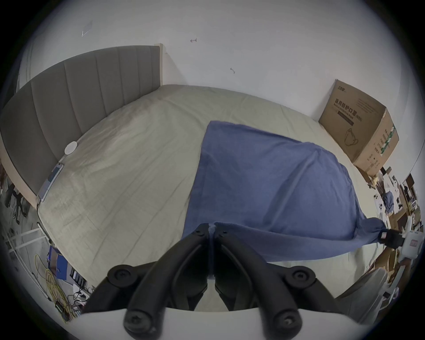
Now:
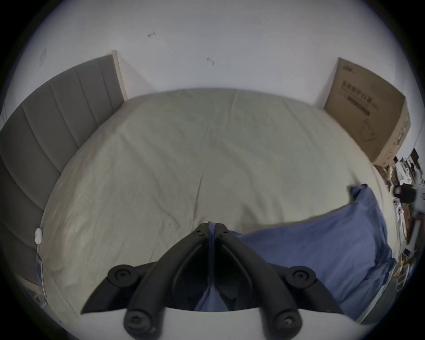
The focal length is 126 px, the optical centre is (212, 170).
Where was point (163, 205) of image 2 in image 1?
[200, 129]
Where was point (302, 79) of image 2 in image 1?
[300, 94]
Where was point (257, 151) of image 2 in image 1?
[252, 122]
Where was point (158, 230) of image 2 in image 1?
[197, 136]
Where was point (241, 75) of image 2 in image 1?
[253, 84]
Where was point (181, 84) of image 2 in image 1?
[207, 83]
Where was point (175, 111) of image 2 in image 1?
[205, 98]
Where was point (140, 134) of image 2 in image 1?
[182, 104]
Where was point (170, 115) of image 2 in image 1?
[202, 99]
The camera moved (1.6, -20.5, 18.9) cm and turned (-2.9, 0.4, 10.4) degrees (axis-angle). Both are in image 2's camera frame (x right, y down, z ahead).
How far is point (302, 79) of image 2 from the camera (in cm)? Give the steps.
In image 1: (300, 94)
Lens distortion: too large to triangulate
Estimated depth ≈ 55.9 cm
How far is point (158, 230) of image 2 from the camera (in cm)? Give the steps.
In image 1: (197, 136)
Lens distortion: too large to triangulate
Estimated depth ≈ 17.2 cm
